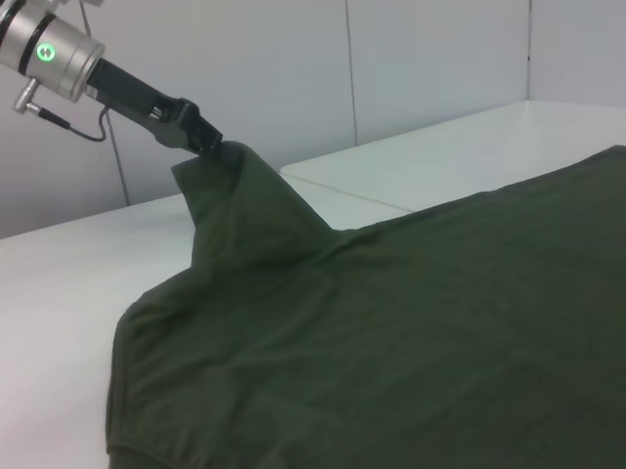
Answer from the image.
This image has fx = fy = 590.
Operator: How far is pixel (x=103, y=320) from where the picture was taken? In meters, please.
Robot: 0.483 m
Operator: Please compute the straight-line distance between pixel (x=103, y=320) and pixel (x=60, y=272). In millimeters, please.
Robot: 139 mm
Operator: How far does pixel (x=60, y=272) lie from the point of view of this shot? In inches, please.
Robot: 23.2 in
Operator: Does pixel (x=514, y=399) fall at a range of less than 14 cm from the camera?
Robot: no
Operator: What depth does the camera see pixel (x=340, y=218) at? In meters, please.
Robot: 0.656 m
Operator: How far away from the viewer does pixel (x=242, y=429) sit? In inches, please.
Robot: 13.0 in
